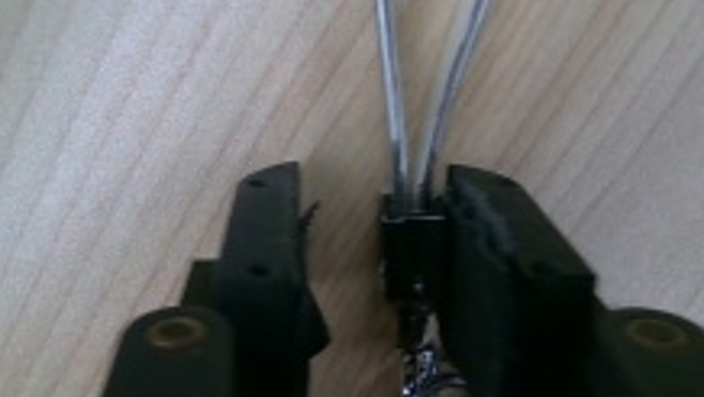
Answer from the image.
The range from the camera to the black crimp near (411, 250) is 94 mm.
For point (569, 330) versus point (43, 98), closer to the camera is point (569, 330).
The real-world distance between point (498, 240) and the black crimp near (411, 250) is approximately 17 mm.
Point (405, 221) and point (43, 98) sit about 62 mm from each other.
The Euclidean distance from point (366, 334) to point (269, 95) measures 42 mm.
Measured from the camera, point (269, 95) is 110 mm away.
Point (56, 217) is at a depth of 114 mm.
